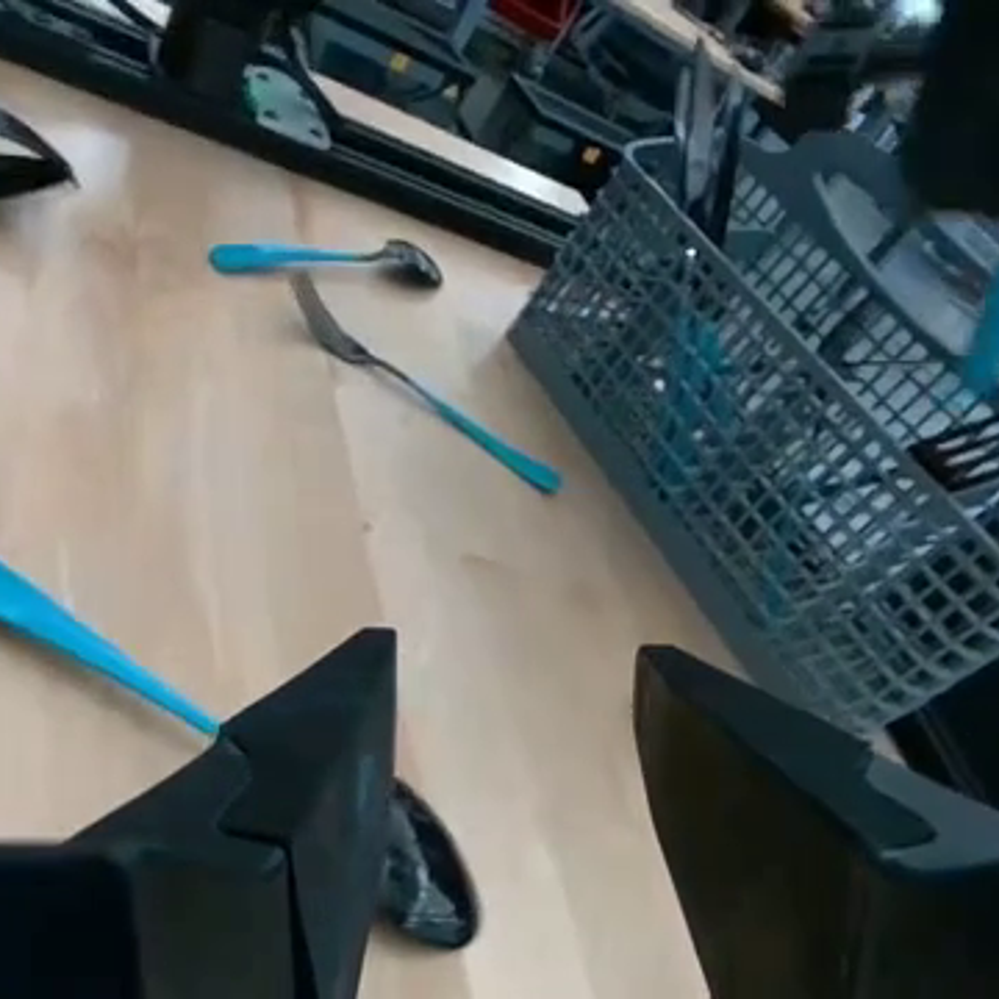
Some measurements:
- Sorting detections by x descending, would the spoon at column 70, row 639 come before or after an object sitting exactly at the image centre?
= after
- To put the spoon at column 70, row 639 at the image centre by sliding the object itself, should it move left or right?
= right
